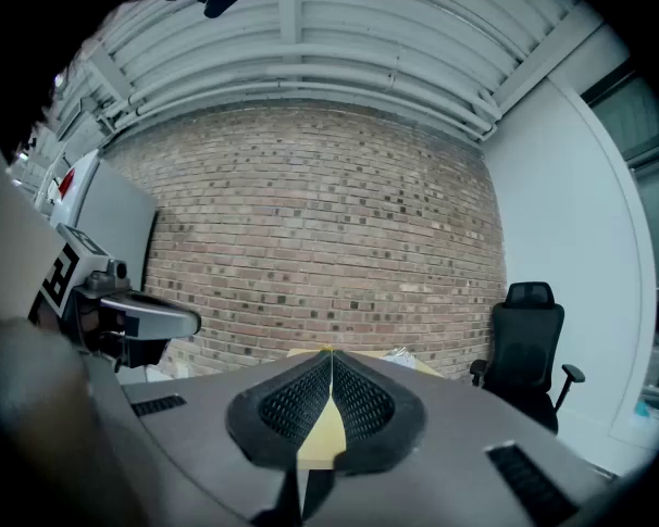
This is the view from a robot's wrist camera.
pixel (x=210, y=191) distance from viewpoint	0.86m
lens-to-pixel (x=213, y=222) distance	0.83m
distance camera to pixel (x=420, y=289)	0.87m
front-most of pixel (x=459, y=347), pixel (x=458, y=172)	pixel (x=459, y=347)
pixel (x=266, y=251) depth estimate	0.83m
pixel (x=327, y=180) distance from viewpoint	0.92m
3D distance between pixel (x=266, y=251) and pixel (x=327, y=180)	0.54m
